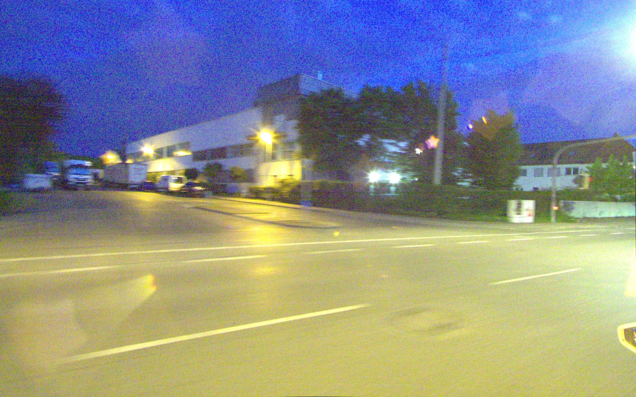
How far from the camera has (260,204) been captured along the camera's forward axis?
28356mm

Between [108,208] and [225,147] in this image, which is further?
[225,147]

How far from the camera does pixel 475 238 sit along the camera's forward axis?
43.0ft

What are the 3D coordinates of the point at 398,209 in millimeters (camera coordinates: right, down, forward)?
(5385, 605, 22457)

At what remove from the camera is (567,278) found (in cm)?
665

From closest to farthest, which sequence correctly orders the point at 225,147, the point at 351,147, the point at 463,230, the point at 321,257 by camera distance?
the point at 321,257
the point at 463,230
the point at 351,147
the point at 225,147

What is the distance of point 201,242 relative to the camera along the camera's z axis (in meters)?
9.40

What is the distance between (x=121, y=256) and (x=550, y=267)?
32.4ft

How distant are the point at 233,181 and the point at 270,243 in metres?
34.2

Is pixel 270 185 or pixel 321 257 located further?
pixel 270 185

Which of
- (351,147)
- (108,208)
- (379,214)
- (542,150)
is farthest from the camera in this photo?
(542,150)

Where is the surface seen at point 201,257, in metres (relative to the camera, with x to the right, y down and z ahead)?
(-2.74, 1.24, 7.48)

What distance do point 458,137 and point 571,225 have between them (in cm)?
1173

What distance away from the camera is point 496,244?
11.2 m

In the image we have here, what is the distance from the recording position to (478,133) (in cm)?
2602

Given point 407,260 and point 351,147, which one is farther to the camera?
point 351,147

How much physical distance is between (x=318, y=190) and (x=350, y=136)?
5.14m

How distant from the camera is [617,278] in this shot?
6.74 meters

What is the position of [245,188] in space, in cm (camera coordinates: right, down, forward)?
(-917, -153, 3990)

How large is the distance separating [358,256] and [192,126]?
47.9 meters

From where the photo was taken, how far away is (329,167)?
2954 cm

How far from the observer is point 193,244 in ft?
29.4

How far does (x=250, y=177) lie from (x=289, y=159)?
7511 mm
